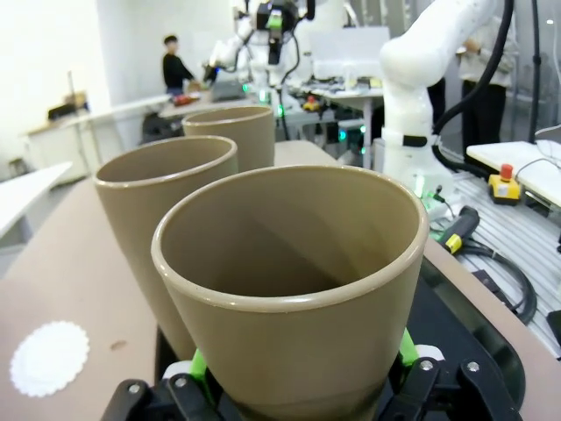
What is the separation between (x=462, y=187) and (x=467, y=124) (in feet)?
5.025

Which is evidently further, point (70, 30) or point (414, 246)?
point (70, 30)

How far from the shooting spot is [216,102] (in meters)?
1.847

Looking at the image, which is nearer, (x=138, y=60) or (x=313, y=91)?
(x=313, y=91)

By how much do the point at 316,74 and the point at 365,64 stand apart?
1.296 ft

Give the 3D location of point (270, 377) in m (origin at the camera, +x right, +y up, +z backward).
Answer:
(-0.003, -0.041, -0.074)

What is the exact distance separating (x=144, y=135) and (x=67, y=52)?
6.194ft

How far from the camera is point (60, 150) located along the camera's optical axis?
10.519 feet

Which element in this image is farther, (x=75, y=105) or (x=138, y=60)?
(x=138, y=60)

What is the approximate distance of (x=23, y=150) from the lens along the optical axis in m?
3.563

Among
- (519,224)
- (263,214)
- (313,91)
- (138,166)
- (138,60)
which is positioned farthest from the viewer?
(138,60)

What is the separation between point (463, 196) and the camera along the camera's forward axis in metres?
0.772

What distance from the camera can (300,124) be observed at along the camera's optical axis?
199.7 cm

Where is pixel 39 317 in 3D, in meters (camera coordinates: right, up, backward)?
(-0.272, -0.115, -0.273)

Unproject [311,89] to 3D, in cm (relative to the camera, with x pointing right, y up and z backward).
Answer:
(23.1, 95.2, -229.2)

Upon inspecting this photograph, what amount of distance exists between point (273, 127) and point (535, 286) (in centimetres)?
53.5

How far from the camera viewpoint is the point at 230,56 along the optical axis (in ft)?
5.954

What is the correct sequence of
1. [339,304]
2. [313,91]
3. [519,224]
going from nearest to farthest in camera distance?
[339,304] < [519,224] < [313,91]

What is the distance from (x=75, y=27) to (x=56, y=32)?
1.039ft

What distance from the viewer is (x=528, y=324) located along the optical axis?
1.224 ft

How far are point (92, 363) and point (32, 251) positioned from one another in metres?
0.306

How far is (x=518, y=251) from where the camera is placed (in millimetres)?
534

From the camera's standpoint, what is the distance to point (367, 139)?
7.323ft
